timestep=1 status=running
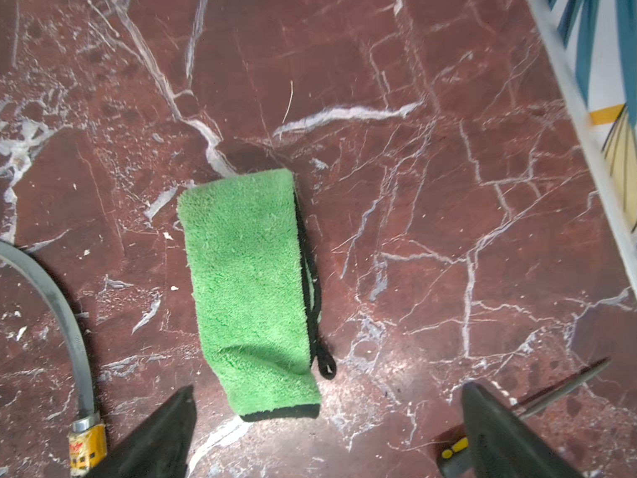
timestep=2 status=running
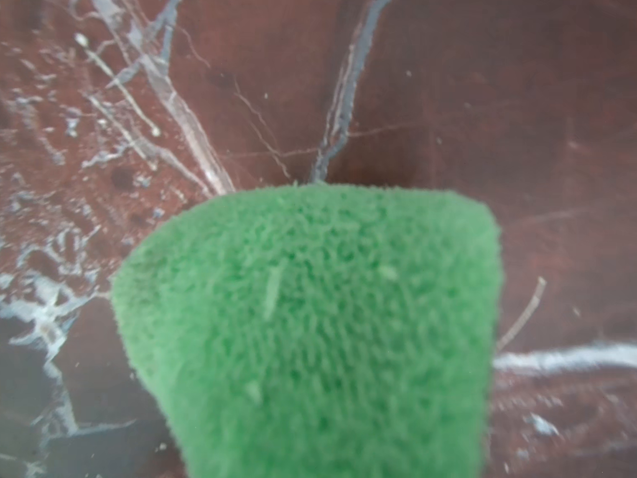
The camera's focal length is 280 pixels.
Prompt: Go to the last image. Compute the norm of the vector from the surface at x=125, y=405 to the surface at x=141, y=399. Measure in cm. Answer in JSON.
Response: {"result_cm": 1.4}

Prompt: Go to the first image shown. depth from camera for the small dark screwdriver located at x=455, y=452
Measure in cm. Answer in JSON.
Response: {"result_cm": 22.6}

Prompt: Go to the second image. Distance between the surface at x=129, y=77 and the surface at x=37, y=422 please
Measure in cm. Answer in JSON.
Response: {"result_cm": 21.5}

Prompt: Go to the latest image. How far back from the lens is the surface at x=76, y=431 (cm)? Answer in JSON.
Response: {"result_cm": 18.2}

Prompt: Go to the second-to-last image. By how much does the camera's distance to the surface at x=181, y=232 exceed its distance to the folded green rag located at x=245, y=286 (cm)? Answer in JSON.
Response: {"result_cm": 4.3}

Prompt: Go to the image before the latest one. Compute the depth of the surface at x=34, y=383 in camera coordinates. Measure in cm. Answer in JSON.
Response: {"result_cm": 23.6}

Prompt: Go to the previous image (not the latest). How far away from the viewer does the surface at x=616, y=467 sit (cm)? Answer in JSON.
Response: {"result_cm": 24.0}

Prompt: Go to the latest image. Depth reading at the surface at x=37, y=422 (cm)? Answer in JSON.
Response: {"result_cm": 18.6}

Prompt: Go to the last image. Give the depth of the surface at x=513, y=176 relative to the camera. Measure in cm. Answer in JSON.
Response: {"result_cm": 8.9}

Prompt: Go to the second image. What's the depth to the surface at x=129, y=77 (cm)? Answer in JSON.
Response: {"result_cm": 9.9}

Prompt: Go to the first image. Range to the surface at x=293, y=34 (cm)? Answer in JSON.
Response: {"result_cm": 24.3}

